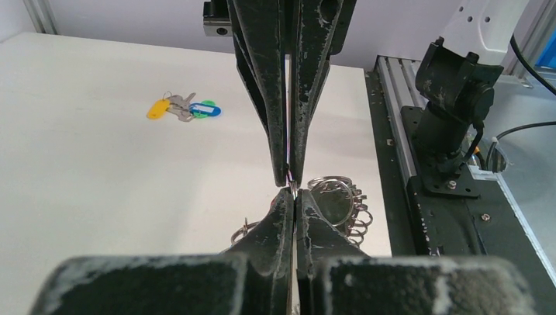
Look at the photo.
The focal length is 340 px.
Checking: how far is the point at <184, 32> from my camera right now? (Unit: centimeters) 73.4 cm.
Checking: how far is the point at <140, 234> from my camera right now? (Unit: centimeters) 34.8 cm.
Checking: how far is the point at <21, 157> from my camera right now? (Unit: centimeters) 43.0 cm.
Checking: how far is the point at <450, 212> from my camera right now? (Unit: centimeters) 38.2 cm.
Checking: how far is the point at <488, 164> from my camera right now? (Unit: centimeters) 45.3 cm.
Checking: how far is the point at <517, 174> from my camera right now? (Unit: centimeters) 44.1 cm.
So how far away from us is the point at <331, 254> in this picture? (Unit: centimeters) 7.8 cm.
